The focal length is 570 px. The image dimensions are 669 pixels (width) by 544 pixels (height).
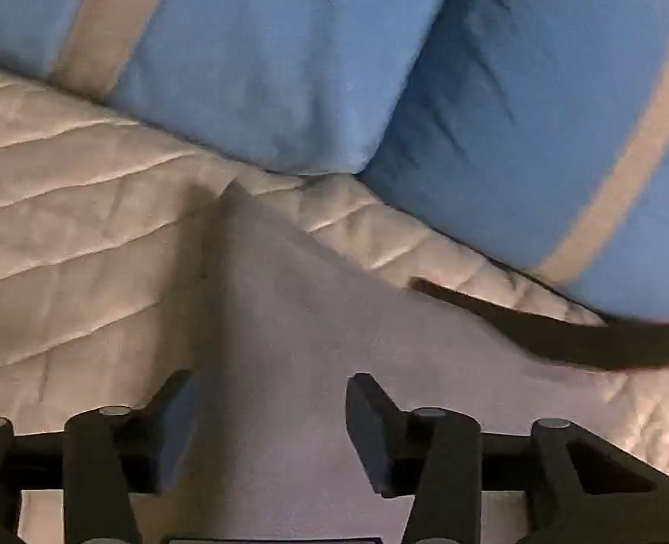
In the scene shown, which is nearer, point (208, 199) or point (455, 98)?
point (208, 199)

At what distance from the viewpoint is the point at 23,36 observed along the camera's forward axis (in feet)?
0.91

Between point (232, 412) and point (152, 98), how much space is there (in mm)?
207

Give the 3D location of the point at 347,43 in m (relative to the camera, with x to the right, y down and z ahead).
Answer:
(0.010, -0.139, 0.326)

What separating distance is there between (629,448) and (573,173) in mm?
234

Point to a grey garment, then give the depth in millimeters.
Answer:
(297, 352), 248 millimeters

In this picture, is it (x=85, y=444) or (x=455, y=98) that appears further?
(x=455, y=98)

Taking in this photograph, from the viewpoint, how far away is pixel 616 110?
0.39m

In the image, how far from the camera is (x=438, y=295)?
1.203ft

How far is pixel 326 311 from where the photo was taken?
0.27m

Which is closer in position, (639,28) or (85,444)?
(85,444)

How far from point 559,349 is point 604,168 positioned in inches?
5.84

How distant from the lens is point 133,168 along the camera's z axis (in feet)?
1.00

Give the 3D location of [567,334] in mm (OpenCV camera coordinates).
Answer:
(195, 52, 442)

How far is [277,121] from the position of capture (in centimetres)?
34.7

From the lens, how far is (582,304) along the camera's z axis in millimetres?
500

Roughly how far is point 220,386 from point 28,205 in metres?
0.14

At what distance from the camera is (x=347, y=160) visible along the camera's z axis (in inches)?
14.78
